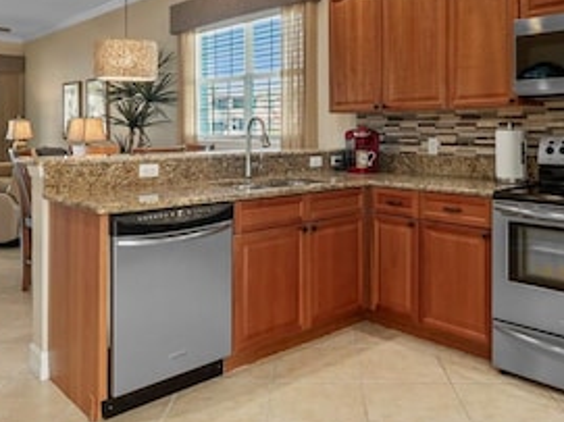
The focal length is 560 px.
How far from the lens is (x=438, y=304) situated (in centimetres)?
317

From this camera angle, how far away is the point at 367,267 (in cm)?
350

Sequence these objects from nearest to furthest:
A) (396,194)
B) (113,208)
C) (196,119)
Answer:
1. (113,208)
2. (396,194)
3. (196,119)

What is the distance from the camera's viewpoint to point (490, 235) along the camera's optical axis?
286 centimetres

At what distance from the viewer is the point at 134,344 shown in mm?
2544

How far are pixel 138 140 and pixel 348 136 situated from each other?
3.36 m

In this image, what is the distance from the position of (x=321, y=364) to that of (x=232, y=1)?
3.48 m

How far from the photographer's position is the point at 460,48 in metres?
3.14

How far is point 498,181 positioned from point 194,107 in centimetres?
364

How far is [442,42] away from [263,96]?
219 centimetres

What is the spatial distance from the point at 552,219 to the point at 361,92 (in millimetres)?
1604

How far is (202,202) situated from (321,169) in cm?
158

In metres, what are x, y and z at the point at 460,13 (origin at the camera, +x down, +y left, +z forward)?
(-1.16, -1.05, 3.10)

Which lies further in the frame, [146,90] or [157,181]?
[146,90]

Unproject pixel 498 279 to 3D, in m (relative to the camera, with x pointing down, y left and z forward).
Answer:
(0.32, -1.08, 2.83)

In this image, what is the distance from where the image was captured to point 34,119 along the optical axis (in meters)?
9.72

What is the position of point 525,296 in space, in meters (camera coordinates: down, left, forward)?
(0.39, -1.17, 2.73)

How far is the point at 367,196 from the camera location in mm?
3441

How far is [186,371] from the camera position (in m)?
2.76

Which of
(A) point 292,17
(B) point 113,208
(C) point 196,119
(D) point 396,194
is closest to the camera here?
(B) point 113,208

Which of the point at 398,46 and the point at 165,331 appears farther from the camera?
the point at 398,46

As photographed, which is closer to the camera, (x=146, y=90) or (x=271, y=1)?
(x=271, y=1)

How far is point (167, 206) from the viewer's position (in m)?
2.50
